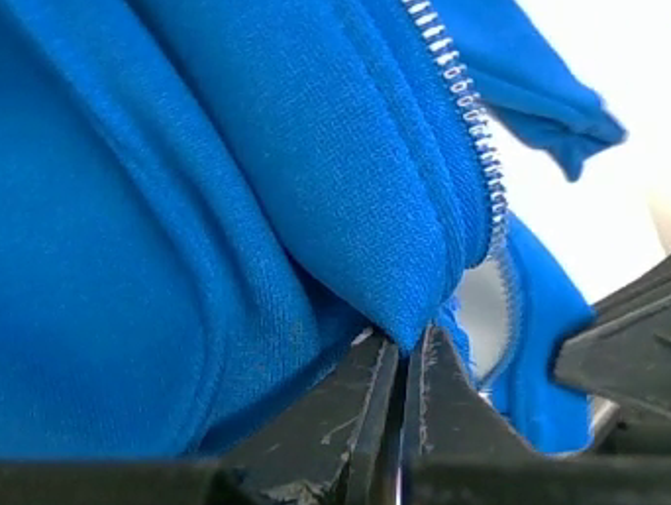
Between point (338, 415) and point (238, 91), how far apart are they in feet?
0.187

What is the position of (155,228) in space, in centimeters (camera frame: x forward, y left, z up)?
(13.2, 2.9, 0.4)

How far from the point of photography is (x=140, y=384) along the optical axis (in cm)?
13.0

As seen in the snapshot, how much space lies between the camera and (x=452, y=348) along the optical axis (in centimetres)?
12.5

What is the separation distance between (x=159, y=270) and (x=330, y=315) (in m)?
0.029

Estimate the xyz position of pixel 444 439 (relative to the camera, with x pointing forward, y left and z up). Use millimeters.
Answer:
(87, -12, -21)

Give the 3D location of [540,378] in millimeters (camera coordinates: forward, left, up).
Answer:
(212, -58, -35)

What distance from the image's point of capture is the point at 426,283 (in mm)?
124

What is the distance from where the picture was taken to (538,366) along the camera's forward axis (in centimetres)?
21.1

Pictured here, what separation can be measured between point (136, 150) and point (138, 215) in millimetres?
11

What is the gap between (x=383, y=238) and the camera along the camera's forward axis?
122 millimetres

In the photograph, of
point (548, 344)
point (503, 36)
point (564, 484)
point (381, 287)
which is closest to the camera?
point (564, 484)

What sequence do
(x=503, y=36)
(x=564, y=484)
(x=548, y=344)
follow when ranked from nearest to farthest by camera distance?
(x=564, y=484), (x=548, y=344), (x=503, y=36)

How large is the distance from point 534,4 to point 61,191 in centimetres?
65.4

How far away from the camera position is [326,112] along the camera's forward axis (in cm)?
12.3

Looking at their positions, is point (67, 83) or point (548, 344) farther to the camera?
point (548, 344)

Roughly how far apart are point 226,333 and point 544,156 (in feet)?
1.782

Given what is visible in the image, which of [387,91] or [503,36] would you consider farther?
[503,36]

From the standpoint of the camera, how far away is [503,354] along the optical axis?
0.205 meters

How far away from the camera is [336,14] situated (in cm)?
12.6

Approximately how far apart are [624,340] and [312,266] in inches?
4.95

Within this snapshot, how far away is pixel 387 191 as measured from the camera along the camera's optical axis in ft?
0.401

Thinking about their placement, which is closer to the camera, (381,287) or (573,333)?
(381,287)
